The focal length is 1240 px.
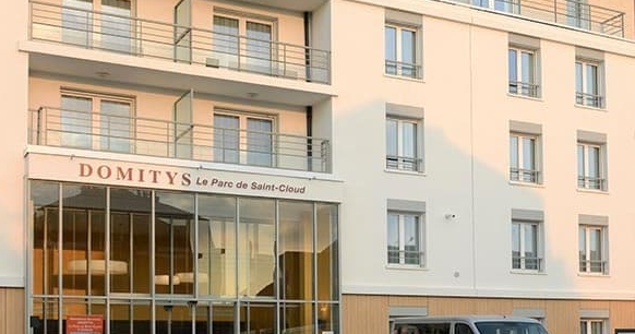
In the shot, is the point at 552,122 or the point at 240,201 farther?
the point at 552,122

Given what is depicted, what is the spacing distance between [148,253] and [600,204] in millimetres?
14244

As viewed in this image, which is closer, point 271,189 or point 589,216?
point 271,189

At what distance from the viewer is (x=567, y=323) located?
3434cm

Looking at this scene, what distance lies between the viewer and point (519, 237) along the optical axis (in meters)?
34.0

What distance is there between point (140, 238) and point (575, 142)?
538 inches

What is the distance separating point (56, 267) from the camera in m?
26.7

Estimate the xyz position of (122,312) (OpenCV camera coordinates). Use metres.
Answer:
(-4.10, 3.08, 27.13)

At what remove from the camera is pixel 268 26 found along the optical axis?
31898 mm

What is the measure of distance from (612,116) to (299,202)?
11.2m

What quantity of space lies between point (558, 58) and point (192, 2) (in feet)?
36.0

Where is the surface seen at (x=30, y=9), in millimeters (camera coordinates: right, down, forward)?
(-6330, -3504, 28159)

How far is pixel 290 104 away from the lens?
31733 millimetres

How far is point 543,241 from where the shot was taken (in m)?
34.1

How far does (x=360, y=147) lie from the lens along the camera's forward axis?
31.1 m

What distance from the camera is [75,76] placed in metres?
29.0

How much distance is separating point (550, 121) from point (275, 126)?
26.6 feet

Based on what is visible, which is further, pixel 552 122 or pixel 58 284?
pixel 552 122

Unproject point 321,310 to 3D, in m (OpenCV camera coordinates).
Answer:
(0.11, 3.41, 29.85)

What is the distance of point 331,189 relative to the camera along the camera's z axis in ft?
98.6

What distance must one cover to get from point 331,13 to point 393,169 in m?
4.28
